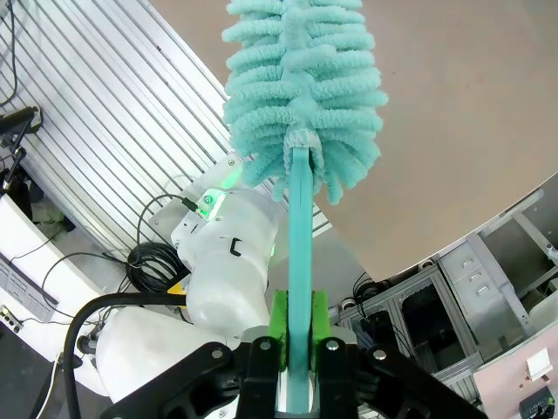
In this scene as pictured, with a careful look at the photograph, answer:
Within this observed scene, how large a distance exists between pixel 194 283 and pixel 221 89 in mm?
276

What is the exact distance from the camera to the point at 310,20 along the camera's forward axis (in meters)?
0.117

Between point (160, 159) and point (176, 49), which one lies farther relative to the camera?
point (160, 159)

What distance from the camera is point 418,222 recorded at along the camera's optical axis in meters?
0.416

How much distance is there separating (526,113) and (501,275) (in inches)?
34.92

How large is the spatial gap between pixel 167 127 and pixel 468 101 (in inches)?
16.94

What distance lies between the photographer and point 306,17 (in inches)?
4.56

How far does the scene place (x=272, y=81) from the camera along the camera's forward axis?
0.396 feet

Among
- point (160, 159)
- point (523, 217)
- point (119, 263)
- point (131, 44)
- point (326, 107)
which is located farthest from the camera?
point (523, 217)

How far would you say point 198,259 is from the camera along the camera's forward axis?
0.413 meters

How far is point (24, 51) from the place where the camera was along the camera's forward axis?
394mm

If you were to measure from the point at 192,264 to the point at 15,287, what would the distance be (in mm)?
413

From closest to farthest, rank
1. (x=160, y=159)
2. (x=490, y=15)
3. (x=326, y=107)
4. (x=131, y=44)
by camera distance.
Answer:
(x=326, y=107)
(x=490, y=15)
(x=131, y=44)
(x=160, y=159)

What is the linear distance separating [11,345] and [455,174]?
102.0cm

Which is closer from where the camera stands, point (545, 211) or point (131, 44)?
point (131, 44)

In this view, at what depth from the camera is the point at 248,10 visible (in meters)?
0.123

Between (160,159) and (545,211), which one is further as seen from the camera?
(545,211)

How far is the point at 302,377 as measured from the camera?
0.360ft

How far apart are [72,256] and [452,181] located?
64.4cm

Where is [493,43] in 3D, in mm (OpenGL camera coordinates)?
(268, 214, -275)

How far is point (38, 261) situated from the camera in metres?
0.479

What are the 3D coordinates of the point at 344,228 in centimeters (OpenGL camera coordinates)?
(10.1, -1.2, -43.4)

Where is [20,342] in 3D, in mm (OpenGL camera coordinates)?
(-633, -310, -575)
